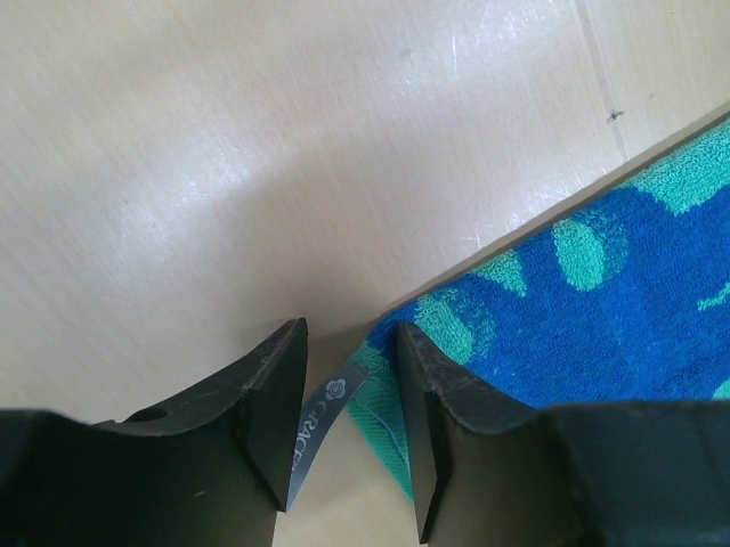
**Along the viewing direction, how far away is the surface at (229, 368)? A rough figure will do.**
approx. 10 centimetres

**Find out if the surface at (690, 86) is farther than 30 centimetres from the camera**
no

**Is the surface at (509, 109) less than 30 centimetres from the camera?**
yes

